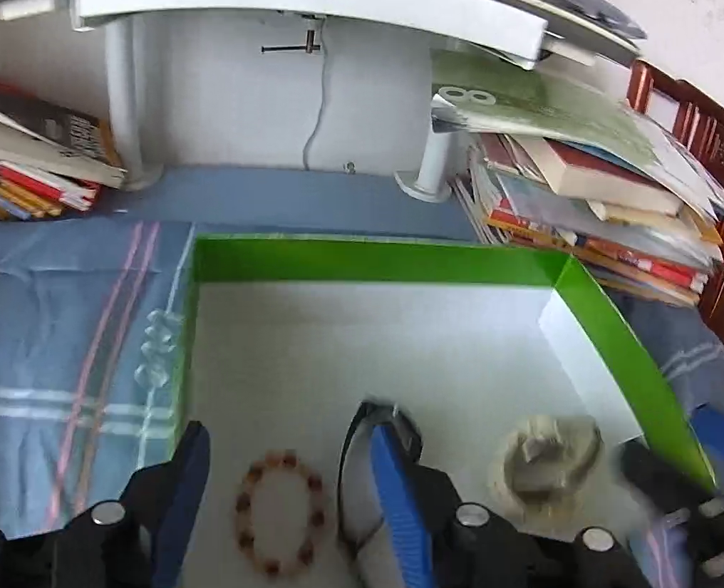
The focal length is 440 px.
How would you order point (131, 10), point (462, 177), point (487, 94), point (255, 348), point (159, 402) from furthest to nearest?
1. point (462, 177)
2. point (487, 94)
3. point (255, 348)
4. point (159, 402)
5. point (131, 10)

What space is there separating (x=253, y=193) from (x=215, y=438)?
0.309 meters

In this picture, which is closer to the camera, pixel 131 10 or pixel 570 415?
pixel 131 10

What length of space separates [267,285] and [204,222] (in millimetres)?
160

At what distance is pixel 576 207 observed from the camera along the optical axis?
343mm

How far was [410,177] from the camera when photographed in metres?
0.534

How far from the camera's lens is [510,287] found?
32.1 centimetres

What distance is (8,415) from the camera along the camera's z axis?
19.3 cm

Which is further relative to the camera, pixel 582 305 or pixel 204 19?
pixel 204 19

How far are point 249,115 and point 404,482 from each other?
488mm

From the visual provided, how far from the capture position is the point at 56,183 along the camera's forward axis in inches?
12.94

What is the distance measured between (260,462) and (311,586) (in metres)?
0.072

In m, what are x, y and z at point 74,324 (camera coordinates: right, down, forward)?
(-0.199, 0.020, 0.258)

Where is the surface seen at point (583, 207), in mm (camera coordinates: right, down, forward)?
(198, -77, 347)

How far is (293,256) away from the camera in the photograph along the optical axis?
0.860 ft

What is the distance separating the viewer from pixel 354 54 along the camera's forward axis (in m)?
0.455

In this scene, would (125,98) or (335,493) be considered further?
(125,98)

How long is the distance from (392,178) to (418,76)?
0.441 ft

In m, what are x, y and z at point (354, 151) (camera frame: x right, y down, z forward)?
(-0.006, -0.182, 0.543)

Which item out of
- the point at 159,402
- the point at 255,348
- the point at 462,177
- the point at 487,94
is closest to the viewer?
the point at 159,402

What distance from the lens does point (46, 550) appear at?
5.4 cm

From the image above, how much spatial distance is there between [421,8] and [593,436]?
0.804ft

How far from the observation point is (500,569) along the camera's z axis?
0.063 m
